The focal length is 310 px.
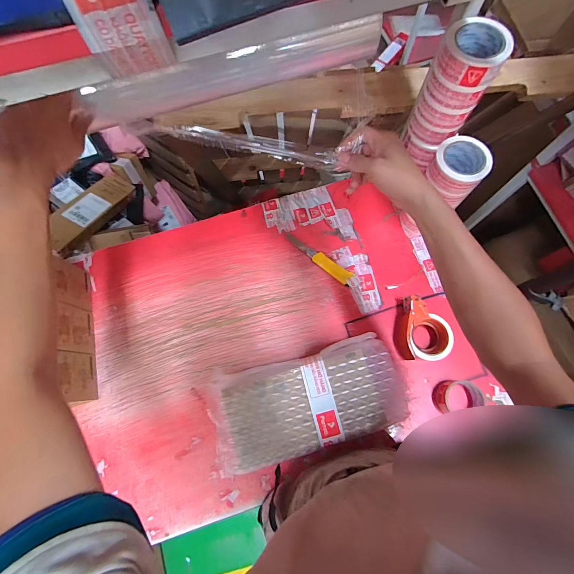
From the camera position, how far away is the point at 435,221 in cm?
39.0

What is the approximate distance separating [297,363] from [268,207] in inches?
17.78

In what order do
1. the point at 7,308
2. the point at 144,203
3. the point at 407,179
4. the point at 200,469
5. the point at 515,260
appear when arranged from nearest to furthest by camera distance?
the point at 7,308 → the point at 407,179 → the point at 200,469 → the point at 515,260 → the point at 144,203

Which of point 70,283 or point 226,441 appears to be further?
point 70,283

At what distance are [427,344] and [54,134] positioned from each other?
784 millimetres

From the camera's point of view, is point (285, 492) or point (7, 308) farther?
point (285, 492)

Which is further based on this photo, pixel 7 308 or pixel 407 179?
pixel 407 179

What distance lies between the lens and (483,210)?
111.1cm

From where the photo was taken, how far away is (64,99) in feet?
1.29

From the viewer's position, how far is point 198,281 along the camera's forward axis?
803 mm

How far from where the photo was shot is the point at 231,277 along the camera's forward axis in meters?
0.80

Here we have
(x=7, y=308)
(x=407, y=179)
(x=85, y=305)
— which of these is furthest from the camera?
(x=85, y=305)

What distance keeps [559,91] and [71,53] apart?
108.2cm

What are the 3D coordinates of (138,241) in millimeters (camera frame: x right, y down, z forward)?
(-397, -122, 822)

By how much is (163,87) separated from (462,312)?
0.54 m

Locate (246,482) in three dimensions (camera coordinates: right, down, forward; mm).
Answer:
(-88, 423, 668)

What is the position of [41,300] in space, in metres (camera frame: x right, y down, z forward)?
(-0.240, 0.013, 0.303)

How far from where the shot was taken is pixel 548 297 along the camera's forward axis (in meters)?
0.65

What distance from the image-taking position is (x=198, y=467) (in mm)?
681

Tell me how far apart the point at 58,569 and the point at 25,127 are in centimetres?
43.5

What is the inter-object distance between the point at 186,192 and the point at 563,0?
5.997 feet

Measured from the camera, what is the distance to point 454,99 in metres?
0.56

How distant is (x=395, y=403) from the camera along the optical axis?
23.42 inches
